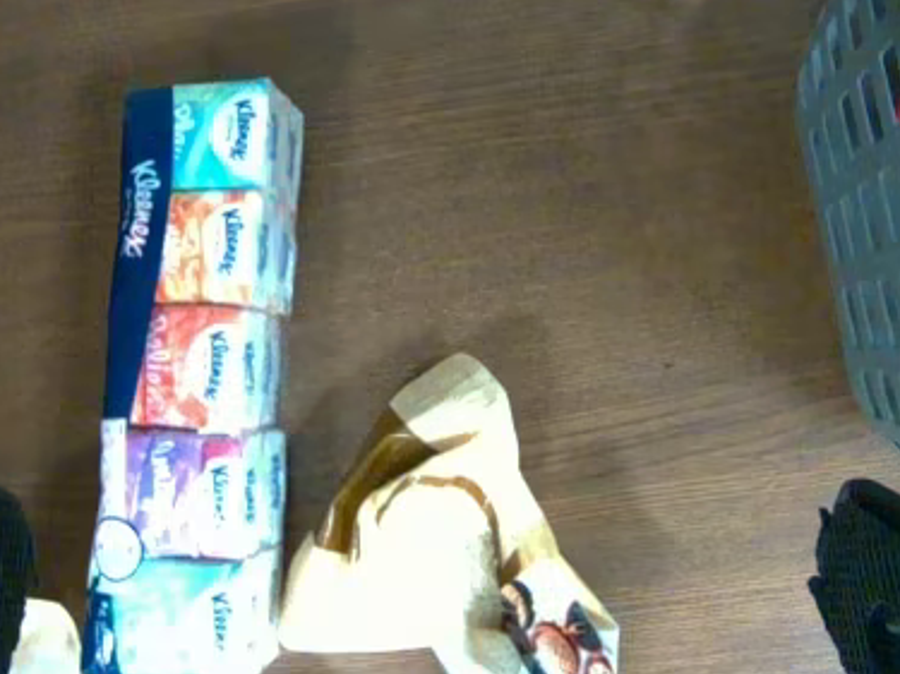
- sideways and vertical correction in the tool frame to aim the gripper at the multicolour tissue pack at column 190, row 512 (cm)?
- Go 10.8 centimeters left and 17.2 centimeters down.
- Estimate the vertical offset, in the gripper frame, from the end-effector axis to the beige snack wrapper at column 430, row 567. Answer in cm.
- Go 20.2 centimeters down.
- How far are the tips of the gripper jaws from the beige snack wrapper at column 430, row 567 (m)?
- I estimate 0.267 meters.
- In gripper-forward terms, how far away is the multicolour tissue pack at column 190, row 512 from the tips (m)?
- 0.177 meters along the approach axis.
